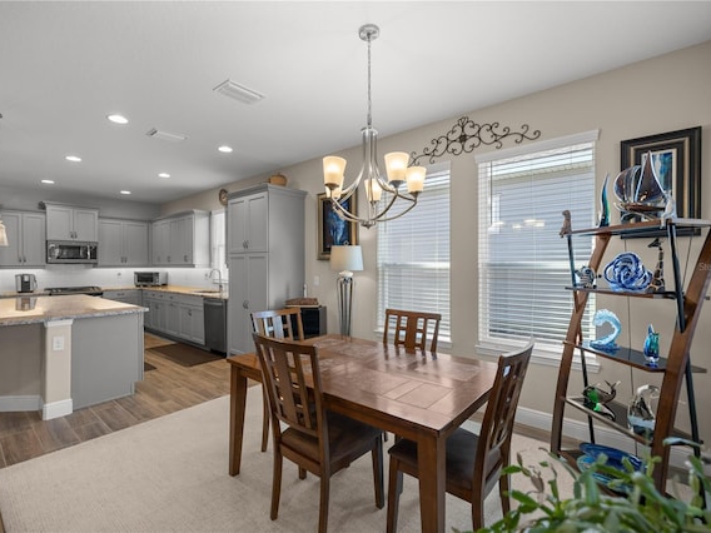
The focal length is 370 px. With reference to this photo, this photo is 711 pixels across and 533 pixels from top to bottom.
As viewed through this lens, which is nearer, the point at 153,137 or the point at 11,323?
the point at 11,323

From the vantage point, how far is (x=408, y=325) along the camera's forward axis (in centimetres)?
278

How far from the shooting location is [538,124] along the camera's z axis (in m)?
3.01

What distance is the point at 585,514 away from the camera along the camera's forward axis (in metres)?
0.51

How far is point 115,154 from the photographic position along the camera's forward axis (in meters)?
4.40

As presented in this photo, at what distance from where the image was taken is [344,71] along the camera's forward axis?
2.62 meters

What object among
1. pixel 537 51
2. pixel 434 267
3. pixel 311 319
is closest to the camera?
pixel 537 51

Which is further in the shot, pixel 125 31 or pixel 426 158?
pixel 426 158

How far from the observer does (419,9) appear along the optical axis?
2023 millimetres

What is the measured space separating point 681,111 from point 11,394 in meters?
5.72

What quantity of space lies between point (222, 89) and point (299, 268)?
2463 millimetres

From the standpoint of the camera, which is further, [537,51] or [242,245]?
[242,245]

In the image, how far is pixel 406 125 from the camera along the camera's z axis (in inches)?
145

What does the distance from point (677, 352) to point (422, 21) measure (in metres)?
2.15

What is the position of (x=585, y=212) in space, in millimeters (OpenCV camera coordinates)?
(1742, -415, 2839)

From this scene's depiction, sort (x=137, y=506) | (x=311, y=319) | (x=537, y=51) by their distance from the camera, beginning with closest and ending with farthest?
(x=137, y=506) → (x=537, y=51) → (x=311, y=319)

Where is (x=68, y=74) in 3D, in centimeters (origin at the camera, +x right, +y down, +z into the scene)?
(-207, -138, 255)

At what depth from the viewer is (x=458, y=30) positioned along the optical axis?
87.0 inches

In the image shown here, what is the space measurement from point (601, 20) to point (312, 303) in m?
3.55

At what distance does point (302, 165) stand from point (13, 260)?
5277 millimetres

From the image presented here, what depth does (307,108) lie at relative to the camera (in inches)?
127

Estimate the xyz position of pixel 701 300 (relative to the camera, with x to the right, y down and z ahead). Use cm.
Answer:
(156, 16, 171)

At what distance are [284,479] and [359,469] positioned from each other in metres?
0.49
